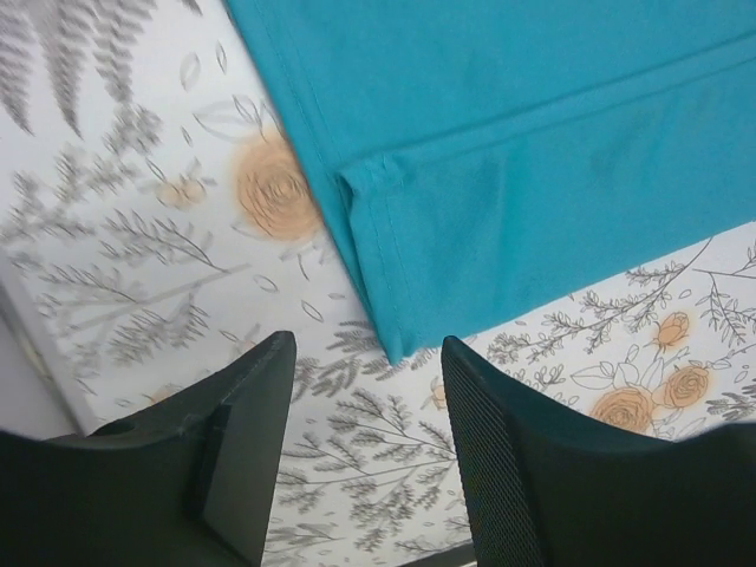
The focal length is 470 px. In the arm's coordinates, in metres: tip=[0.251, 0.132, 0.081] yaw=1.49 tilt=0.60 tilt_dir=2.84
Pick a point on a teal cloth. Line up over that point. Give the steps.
Teal cloth: pixel (502, 152)
Spot straight below the gripper: (345, 284)
Gap right in the picture ~ 0.067 m
Gap up in the picture ~ 0.059 m
Picture right, in the arm's axes = (cos(yaw), sin(yaw)) = (cos(1.49), sin(1.49)) = (0.081, 0.997)
Picture up, in the arm's axes = (-sin(yaw), cos(yaw)) = (-0.997, 0.081)
Move = gap right * picture right + gap up * picture up = 0.067 * (0.081, 0.997) + 0.059 * (-0.997, 0.081) = (-0.053, 0.072) m
Goal = tip + move = (0.251, 0.132) + (-0.053, 0.072) = (0.198, 0.204) m
Length of the move = sqrt((-0.053)**2 + 0.072**2) = 0.089 m
Lined up before the move (within 0.02 m)? 0.089 >= 0.02, so no
